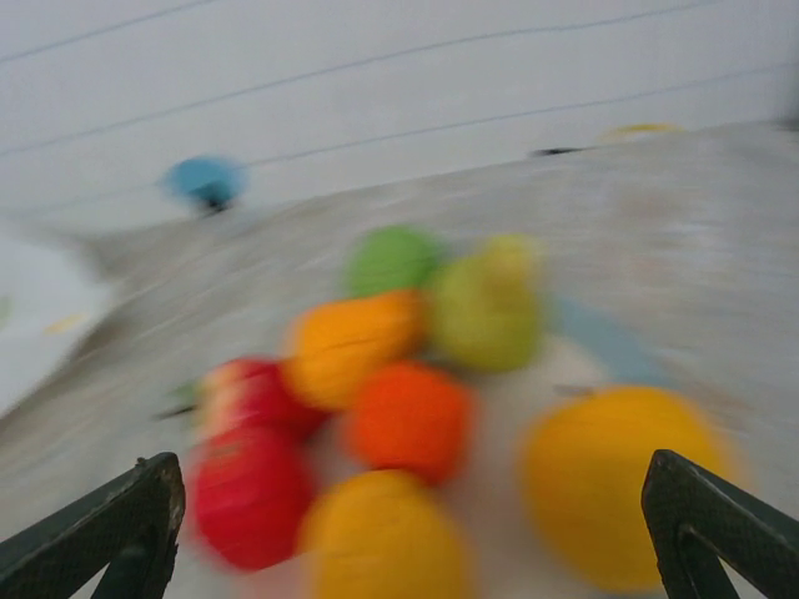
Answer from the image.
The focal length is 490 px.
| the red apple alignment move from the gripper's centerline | left 6.9cm, down 9.4cm |
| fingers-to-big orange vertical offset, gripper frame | down 5.9cm |
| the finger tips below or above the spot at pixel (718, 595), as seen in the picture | above |
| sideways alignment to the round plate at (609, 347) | right 11.9cm |
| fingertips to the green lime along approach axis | 20.5cm |
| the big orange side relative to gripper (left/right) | right |
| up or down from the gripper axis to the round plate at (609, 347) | down |
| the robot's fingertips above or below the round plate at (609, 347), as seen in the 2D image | below |
